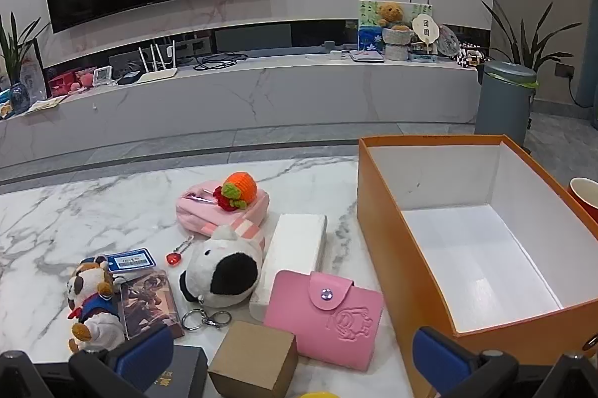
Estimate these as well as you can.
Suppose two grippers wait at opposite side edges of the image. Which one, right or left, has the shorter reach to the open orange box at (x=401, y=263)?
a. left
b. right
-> b.
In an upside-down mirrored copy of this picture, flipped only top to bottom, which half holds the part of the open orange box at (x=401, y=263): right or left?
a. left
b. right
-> b.
